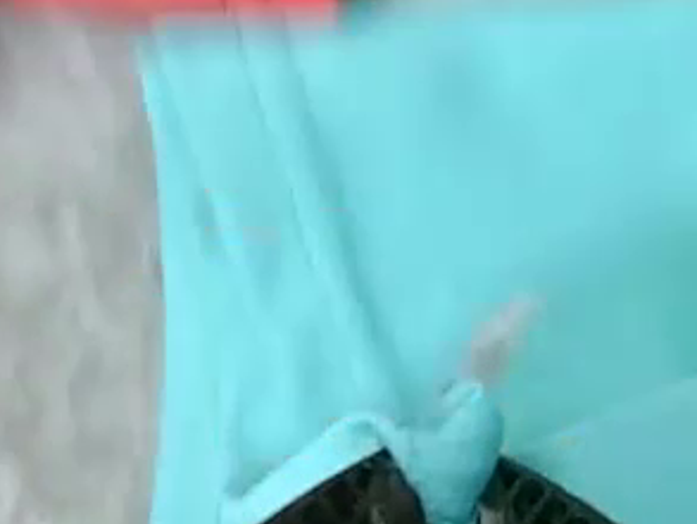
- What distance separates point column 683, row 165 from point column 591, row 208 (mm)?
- 14 millimetres.
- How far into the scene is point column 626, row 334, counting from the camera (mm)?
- 150 millimetres.
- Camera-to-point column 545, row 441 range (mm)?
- 150 millimetres.
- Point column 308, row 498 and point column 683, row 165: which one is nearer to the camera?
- Point column 308, row 498.
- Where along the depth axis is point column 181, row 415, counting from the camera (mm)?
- 173 millimetres.
